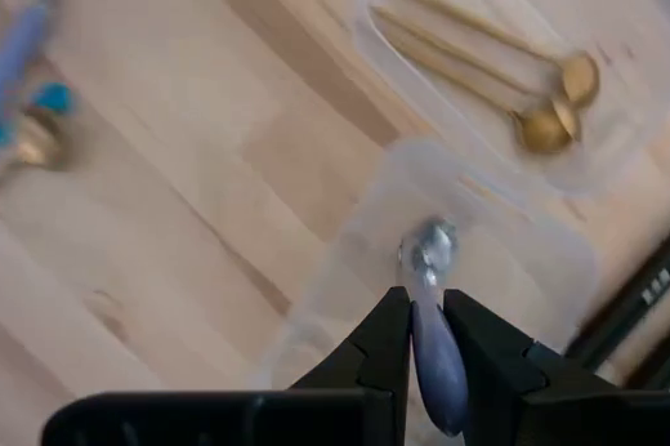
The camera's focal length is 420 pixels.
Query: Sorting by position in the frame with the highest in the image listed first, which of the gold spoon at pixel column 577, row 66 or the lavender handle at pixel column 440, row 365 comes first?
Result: The gold spoon
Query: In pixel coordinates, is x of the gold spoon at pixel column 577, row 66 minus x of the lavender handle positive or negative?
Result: Positive
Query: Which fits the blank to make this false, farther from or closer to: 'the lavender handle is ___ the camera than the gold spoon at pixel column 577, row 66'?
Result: Farther from
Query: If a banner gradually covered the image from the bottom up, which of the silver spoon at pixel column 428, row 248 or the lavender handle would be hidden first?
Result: The lavender handle
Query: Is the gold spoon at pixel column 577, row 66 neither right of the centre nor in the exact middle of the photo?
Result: No
